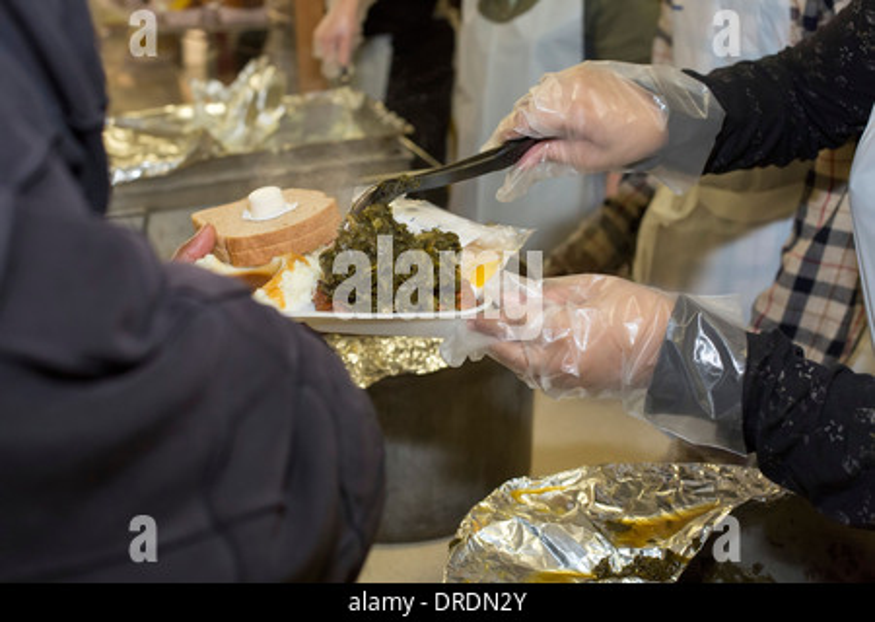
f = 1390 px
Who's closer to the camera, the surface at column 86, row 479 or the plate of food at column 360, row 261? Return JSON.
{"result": "surface at column 86, row 479"}
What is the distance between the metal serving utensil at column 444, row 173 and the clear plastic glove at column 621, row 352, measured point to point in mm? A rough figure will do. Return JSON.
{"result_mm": 219}
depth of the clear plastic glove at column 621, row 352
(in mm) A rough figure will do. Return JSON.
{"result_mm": 1060}
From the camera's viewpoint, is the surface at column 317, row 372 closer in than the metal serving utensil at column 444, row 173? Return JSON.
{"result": true}
